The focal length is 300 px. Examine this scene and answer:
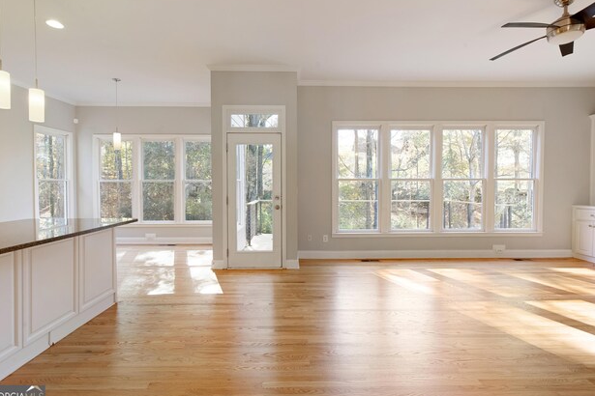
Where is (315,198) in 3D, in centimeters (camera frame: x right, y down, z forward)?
(31, 1, 515)

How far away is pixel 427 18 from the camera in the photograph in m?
3.23

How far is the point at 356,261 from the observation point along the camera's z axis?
16.5ft

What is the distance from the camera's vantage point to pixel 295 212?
14.8 ft

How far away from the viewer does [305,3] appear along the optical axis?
2931mm

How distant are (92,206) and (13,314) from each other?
514 centimetres

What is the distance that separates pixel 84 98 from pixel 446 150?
23.0 ft

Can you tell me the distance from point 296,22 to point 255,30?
0.49 meters

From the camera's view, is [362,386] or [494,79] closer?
[362,386]

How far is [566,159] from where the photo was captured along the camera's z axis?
5240mm

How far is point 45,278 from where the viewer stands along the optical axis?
221 cm

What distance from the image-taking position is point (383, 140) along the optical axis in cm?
520

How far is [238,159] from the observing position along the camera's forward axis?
4.48 m

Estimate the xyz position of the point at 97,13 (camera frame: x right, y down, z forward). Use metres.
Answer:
(-2.05, -1.89, 3.06)

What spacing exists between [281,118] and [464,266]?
363cm

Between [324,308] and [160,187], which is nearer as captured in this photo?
[324,308]

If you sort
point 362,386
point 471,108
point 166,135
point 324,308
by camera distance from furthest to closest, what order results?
point 166,135 > point 471,108 > point 324,308 > point 362,386

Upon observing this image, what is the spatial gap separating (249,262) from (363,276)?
1684 millimetres

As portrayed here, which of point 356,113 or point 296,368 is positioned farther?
point 356,113

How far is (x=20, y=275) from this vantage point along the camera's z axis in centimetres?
199

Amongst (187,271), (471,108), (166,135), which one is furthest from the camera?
(166,135)

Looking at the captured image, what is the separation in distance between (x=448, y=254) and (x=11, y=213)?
7364mm

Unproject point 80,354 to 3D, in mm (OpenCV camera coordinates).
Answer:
(-1601, 1162, 2199)
